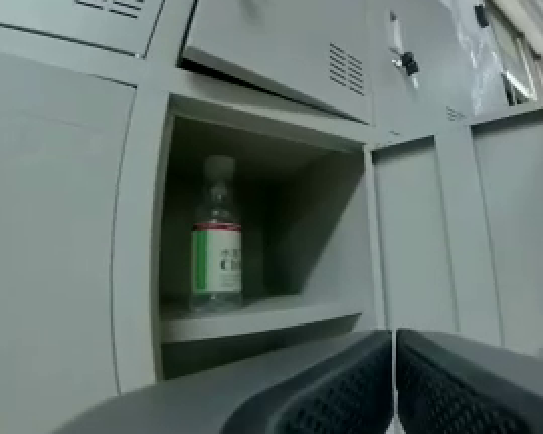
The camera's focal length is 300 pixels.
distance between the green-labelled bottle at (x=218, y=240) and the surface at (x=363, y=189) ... 0.203 m
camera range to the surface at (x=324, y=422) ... 0.077 m
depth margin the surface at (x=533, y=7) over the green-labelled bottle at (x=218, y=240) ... 2.681 m
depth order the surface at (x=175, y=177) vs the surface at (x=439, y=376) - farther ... the surface at (x=175, y=177)
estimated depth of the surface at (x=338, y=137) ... 0.373 m
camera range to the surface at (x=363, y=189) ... 0.414 m
